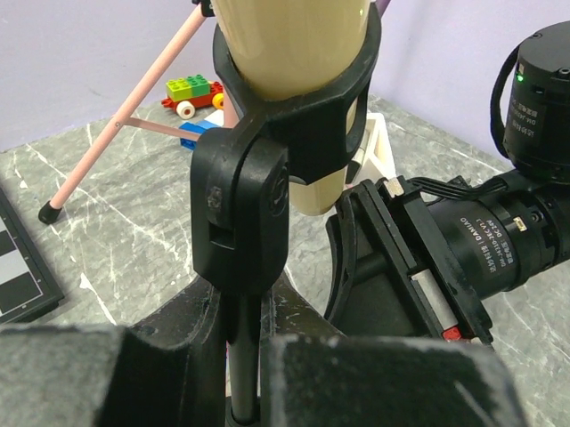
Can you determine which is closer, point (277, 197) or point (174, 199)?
point (277, 197)

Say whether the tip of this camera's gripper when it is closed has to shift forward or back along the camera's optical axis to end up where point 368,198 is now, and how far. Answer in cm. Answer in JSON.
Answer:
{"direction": "forward", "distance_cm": 3.8}

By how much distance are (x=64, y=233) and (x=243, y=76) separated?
0.425 m

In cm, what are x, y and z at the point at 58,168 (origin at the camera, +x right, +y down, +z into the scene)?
(-31.2, -6.2, 51.1)

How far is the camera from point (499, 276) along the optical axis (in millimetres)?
188

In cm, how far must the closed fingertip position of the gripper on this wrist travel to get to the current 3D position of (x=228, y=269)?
5.9

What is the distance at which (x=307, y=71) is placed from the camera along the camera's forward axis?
3.43 inches

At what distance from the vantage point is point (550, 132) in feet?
0.560

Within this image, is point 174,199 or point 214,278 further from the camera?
point 174,199

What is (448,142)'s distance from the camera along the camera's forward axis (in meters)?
0.652

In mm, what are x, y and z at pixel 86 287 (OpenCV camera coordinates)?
(-206, 77, 388)

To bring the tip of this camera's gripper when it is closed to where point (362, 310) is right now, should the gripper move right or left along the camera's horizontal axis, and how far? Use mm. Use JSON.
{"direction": "right", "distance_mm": 50}

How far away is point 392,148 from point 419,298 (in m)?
0.484

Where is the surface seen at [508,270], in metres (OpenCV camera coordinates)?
(0.108, 0.028, 0.189)

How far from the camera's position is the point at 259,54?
0.084 m

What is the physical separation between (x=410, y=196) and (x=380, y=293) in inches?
1.88

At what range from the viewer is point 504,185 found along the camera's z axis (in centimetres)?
20.3

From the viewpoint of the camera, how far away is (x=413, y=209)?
0.597 feet

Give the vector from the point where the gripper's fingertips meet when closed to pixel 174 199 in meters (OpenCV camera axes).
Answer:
(-0.130, -0.036, 0.343)

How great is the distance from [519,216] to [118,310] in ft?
1.141

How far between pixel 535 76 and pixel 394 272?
0.330ft

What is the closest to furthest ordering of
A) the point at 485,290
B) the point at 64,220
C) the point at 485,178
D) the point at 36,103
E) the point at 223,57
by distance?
1. the point at 223,57
2. the point at 485,290
3. the point at 64,220
4. the point at 36,103
5. the point at 485,178

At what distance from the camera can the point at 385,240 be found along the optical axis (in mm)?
181

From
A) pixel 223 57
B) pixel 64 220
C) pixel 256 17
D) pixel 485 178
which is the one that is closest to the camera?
pixel 256 17

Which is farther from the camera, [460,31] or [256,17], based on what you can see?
[460,31]

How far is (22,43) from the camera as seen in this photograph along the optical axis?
483mm

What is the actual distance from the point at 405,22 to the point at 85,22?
52.5 centimetres
